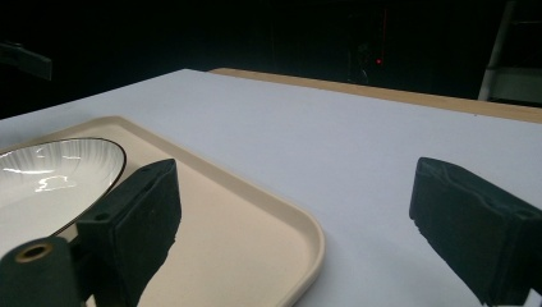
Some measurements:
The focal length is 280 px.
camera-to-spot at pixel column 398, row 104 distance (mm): 340
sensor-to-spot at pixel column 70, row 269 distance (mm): 49
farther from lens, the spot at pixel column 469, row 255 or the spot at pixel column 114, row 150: spot at pixel column 114, row 150
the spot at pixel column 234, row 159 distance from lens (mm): 266
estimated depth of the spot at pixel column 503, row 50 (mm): 1269
